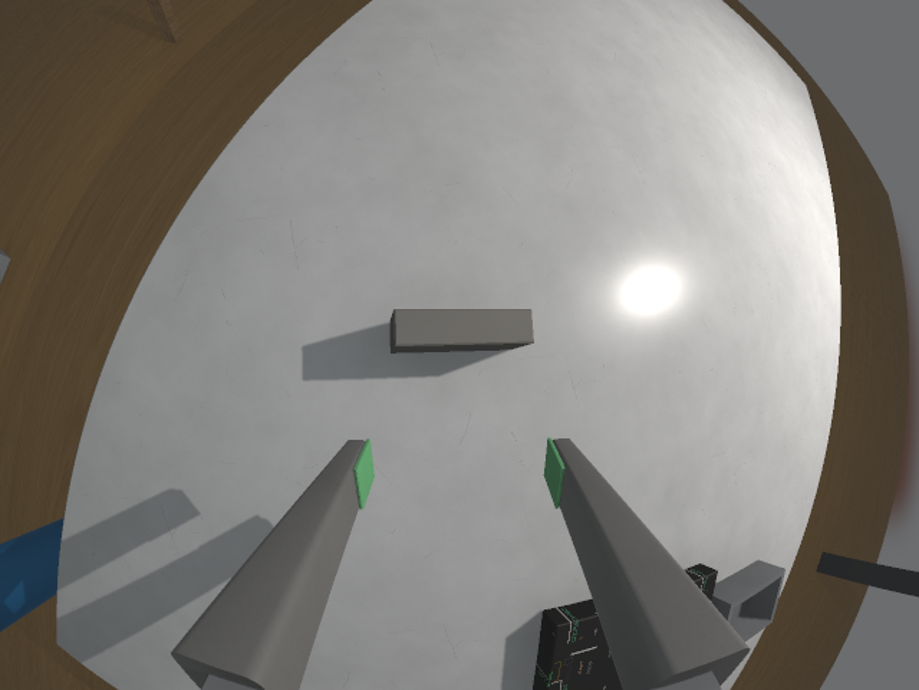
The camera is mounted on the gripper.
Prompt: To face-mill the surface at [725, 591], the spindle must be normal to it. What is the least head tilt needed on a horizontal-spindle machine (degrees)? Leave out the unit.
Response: 0

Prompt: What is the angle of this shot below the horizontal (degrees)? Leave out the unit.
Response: 75

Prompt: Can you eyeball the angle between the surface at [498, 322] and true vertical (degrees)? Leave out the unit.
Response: 90

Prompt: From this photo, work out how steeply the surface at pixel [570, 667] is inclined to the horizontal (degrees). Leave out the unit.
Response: 0

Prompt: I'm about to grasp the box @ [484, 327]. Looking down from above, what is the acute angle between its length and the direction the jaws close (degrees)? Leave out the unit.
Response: 3

